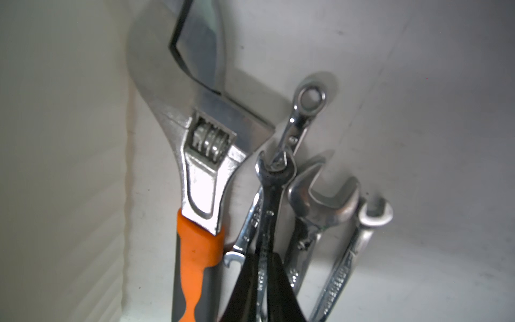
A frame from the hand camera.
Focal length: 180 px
Query: Say whether the adjustable wrench located at column 200, row 172 is less than 130mm from the pincer tips. Write 1 for yes and 0 for no.
Result: 1
Query: Is the broad open-ended spanner located at column 321, row 216 within a radius of 20mm around the gripper fingertips? Write 1 for yes and 0 for no.
Result: 0
Query: distance gripper fingertips→the slim steel wrench located at column 274, row 178? Roughly is fine.
Result: 48mm
